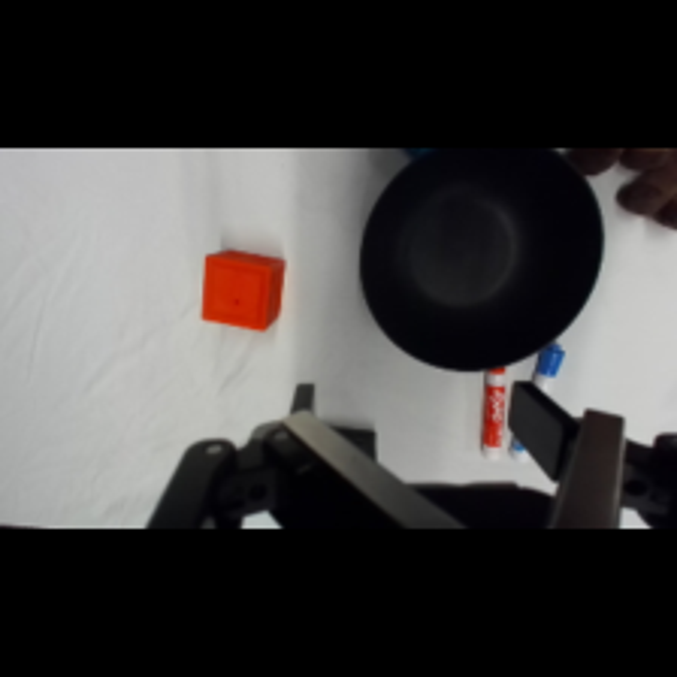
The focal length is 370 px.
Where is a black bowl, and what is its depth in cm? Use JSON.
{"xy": [476, 258], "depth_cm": 32.6}
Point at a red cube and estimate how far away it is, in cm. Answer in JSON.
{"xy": [240, 291], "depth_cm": 30.3}
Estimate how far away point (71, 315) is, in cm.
37.2
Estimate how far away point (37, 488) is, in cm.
44.1
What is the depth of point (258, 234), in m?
0.336
